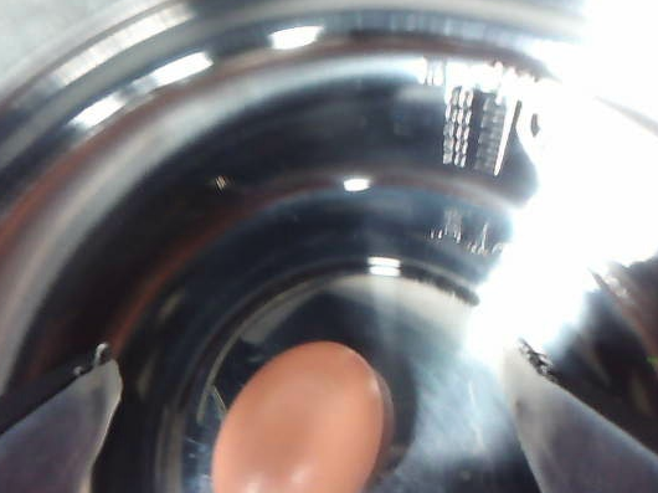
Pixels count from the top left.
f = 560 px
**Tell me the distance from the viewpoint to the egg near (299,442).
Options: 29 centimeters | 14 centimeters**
14 centimeters

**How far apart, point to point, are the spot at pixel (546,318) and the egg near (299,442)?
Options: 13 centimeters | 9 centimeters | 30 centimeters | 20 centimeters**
9 centimeters

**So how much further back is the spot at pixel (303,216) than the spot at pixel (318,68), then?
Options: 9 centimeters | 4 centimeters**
4 centimeters

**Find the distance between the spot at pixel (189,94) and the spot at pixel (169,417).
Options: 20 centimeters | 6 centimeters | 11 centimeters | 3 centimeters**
11 centimeters

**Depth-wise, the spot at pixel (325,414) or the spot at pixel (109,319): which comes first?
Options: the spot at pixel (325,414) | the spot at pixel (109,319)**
the spot at pixel (325,414)

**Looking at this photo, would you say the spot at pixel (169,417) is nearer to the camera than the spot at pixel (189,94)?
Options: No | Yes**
No

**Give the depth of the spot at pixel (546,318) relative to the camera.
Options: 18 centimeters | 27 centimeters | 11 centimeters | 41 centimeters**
18 centimeters

